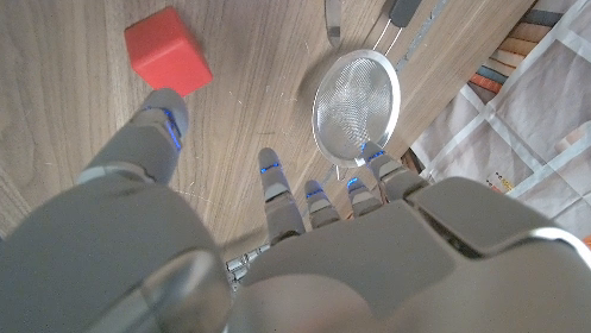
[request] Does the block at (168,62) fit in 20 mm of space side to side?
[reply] No.
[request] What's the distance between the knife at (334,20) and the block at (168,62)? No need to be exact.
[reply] The knife at (334,20) and the block at (168,62) sit about 172 mm from each other.
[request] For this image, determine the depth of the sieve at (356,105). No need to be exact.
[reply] In camera coordinates, the sieve at (356,105) has a depth of 363 mm.
